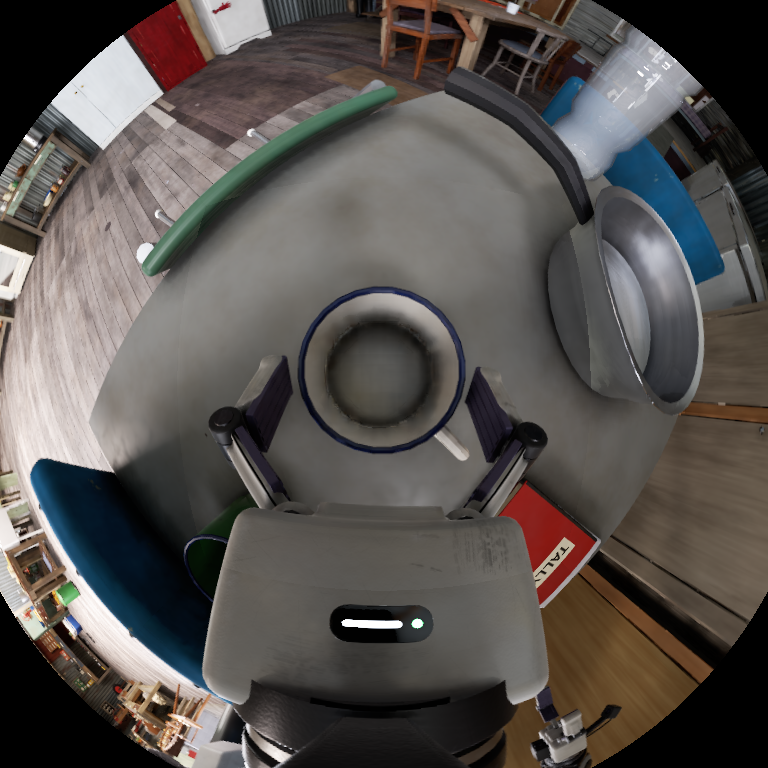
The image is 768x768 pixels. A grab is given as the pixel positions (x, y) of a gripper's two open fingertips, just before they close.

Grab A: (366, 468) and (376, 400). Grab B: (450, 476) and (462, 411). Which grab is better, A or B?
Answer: A

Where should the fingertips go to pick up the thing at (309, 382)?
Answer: [[369, 281], [369, 339]]

